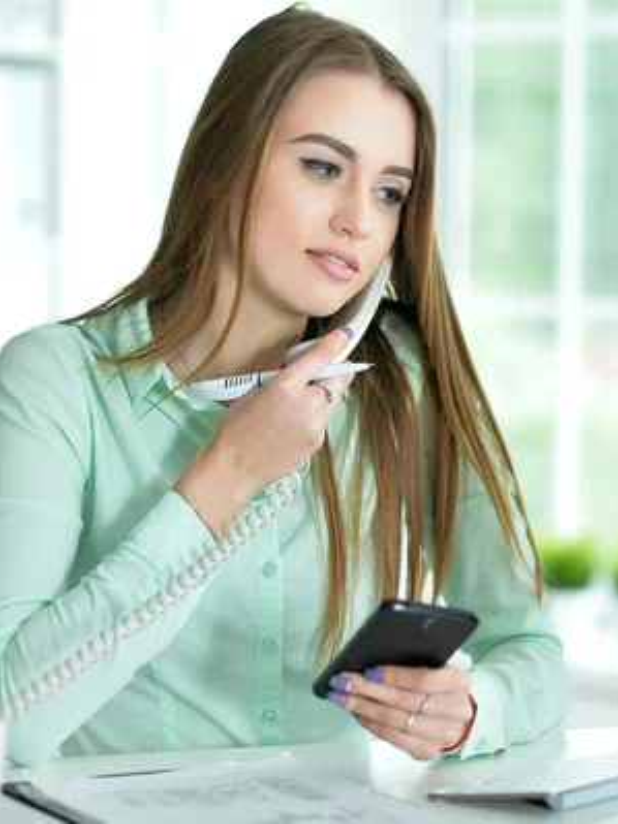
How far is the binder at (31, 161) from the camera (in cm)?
604.8
